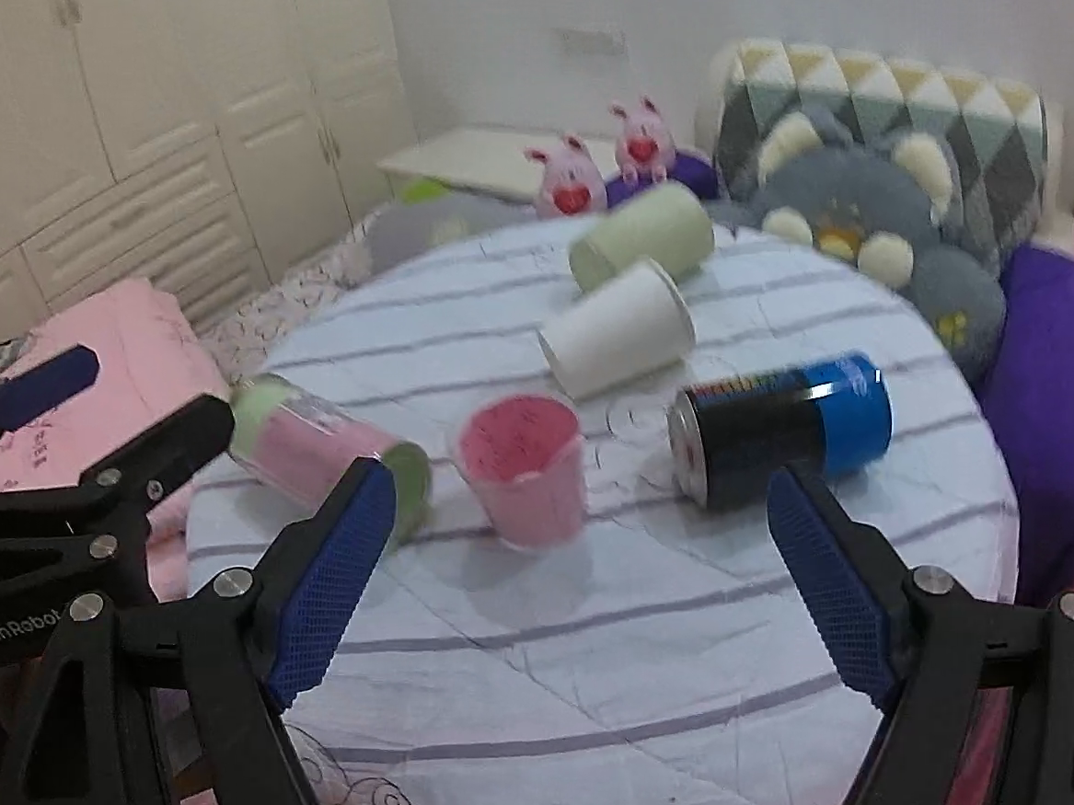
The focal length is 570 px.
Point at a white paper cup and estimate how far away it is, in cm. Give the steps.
Pixel: (632, 326)
Opposite edges: (553, 373), (681, 297)
Size in pixels = sqrt((681 - 553)**2 + (373 - 297)**2) = 149 px
True size ~ 9.3 cm
Distance = focal length * true size / size in pixels = 570 * 9.3 / 149 = 35.6 cm
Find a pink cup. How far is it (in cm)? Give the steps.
Pixel: (520, 451)
Opposite edges: (515, 396), (526, 547)
Size in pixels = sqrt((526 - 515)**2 + (547 - 396)**2) = 151 px
True size ~ 7.9 cm
Distance = focal length * true size / size in pixels = 570 * 7.9 / 151 = 29.8 cm
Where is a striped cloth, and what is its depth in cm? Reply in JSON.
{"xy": [627, 704], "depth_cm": 20.3}
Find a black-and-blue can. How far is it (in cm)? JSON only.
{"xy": [821, 418], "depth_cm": 26.2}
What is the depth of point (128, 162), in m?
1.315
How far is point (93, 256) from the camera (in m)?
1.285
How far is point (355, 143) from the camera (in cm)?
198.1
